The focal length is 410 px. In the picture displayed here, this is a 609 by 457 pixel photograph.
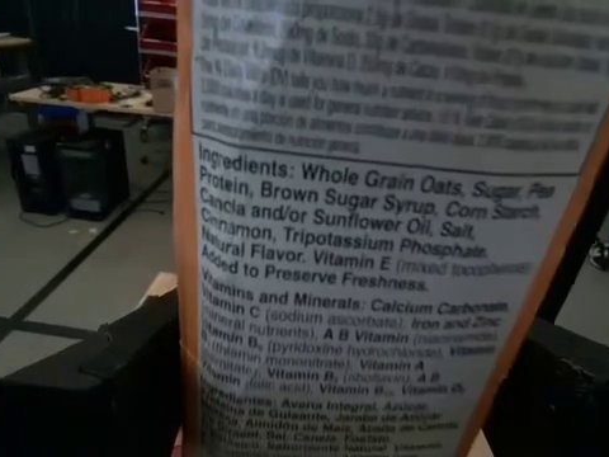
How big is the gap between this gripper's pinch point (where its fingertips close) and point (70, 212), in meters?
3.366

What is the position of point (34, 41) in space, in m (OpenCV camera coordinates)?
(-2.530, -1.755, 3.763)

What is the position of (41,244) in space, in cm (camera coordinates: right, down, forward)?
(-171.7, 10.4, 261.2)

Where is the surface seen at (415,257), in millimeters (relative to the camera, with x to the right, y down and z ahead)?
(16, 4, 62)

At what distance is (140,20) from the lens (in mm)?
4192

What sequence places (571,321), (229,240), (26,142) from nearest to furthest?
(229,240), (571,321), (26,142)

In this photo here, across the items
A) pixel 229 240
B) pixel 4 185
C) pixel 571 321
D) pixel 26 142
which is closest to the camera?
pixel 229 240

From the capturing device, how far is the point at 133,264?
8.314 ft

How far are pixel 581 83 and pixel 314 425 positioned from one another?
0.221 feet

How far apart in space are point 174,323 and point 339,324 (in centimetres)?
3.6

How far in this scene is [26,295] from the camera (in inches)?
85.45

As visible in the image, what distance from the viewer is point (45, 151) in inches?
109.38

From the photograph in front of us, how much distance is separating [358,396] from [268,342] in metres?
0.019

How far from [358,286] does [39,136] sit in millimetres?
3405

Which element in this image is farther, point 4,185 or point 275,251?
point 4,185

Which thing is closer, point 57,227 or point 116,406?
point 116,406

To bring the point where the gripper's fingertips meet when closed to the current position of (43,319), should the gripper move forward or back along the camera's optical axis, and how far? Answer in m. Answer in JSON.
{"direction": "forward", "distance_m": 1.908}

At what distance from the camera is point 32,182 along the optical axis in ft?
9.356

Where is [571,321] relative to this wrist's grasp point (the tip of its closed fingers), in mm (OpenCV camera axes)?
(1519, 514, 2256)

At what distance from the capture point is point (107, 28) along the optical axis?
4178mm

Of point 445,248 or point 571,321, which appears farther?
point 571,321

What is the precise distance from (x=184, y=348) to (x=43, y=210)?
345.0 centimetres

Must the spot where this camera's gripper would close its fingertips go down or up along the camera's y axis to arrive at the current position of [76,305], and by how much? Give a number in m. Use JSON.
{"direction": "down", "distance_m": 0.389}

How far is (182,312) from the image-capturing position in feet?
0.237

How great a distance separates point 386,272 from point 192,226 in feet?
0.100

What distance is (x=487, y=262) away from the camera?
0.206ft

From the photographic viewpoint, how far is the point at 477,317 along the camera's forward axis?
67 millimetres
